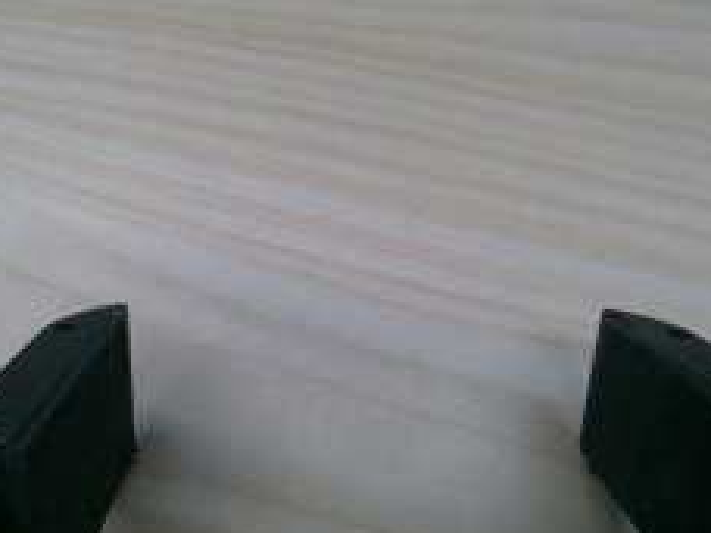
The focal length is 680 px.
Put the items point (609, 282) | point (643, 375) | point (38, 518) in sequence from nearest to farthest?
1. point (38, 518)
2. point (643, 375)
3. point (609, 282)

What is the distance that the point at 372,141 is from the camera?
0.452ft

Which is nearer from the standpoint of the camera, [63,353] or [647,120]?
[63,353]

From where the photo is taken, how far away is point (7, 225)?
0.120 metres

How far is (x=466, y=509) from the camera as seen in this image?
0.099 meters

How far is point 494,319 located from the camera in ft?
0.385

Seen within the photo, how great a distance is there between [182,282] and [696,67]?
12.1 cm

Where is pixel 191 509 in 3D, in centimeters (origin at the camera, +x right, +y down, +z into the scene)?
(-2.4, 3.6, 9.6)

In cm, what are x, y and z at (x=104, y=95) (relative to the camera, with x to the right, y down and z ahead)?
(-5.3, -3.6, 14.0)

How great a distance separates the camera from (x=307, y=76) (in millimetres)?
147

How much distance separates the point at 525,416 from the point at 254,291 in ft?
0.161

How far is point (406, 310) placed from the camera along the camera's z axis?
11.7 centimetres

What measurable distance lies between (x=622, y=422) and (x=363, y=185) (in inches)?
2.59

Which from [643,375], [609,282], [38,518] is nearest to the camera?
[38,518]

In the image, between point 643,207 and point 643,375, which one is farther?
point 643,207

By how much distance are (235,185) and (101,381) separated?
6.4 centimetres

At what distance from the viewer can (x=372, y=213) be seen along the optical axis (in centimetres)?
12.8

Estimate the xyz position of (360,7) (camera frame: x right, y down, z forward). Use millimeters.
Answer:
(1, -60, 161)

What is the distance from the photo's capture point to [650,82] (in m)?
0.153

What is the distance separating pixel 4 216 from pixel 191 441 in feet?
0.190

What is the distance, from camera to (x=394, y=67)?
0.493ft
